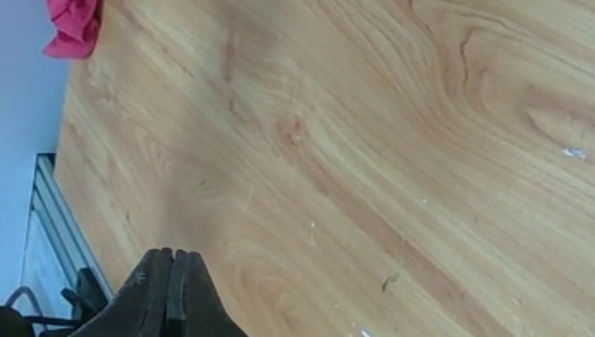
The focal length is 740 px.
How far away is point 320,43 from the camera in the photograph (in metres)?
0.416

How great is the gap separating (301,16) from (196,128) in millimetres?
145

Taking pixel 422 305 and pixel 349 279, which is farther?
pixel 349 279

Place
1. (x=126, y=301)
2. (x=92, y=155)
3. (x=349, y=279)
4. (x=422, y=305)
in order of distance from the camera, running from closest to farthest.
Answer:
(x=126, y=301), (x=422, y=305), (x=349, y=279), (x=92, y=155)

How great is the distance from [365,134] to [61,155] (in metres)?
0.527

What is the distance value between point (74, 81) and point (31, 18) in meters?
0.099

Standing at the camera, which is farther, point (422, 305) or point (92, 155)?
point (92, 155)

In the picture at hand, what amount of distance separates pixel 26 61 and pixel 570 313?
68.7cm

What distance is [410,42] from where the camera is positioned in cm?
35.9

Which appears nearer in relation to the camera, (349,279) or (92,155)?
(349,279)

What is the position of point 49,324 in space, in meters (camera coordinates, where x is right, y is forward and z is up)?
(-0.247, 0.708, -0.154)

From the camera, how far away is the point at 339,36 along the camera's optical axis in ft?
1.322

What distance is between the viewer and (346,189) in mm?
401

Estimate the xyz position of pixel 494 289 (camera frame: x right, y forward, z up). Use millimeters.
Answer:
(81, 323, -51)

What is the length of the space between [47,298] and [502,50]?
699 millimetres

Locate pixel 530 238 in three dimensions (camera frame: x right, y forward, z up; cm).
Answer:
(9.1, 30.7, -2.8)

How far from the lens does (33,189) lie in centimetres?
90.4

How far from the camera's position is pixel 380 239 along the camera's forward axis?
380mm

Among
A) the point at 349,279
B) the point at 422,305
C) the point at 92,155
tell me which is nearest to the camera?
the point at 422,305

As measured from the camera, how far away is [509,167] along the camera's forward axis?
31.5 cm

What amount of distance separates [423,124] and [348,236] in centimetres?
8.0

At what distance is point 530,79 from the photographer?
1.001ft

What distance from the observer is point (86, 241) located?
29.58 inches
